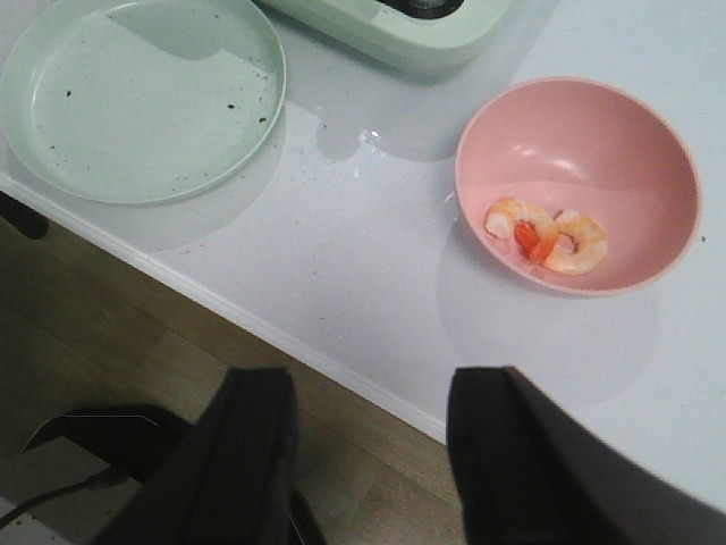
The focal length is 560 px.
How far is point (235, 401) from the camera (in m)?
0.096
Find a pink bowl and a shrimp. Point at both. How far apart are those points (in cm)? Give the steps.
Pink bowl: pixel (558, 142), depth ≈ 35.8 cm
Shrimp: pixel (588, 237), depth ≈ 34.4 cm
Gap in the image plane ≈ 6.3 cm
Depth gap = 35.8 - 34.4 = 1.4 cm
Total distance = √(gap in the image plane² + depth gap²) = √(6.3² + 1.4²) = 6.5 cm
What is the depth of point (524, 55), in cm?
41.3
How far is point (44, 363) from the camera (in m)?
1.113
